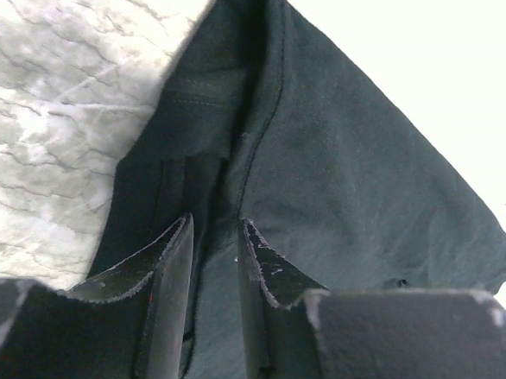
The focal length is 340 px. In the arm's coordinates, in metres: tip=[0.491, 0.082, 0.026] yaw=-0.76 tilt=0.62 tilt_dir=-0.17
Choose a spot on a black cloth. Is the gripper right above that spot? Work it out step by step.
Black cloth: pixel (268, 130)
Going straight down, the gripper lands at: (209, 217)
Error right in the picture ≈ 0.026 m
Error up in the picture ≈ 0.040 m
Picture right, in the arm's axes = (cos(yaw), sin(yaw)) = (cos(-0.76), sin(-0.76)) = (0.725, -0.689)
Picture up, in the arm's axes = (-sin(yaw), cos(yaw)) = (0.689, 0.725)
Move = error right × picture right + error up × picture up = 0.026 × (0.725, -0.689) + 0.040 × (0.689, 0.725) = (0.046, 0.011) m
New position = tip + move = (0.491, 0.082) + (0.046, 0.011) = (0.537, 0.093) m
Length of the move = √(0.046² + 0.011²) = 0.047 m
Lined up (within 0.02 m)? 0.047 ≥ 0.02, so no
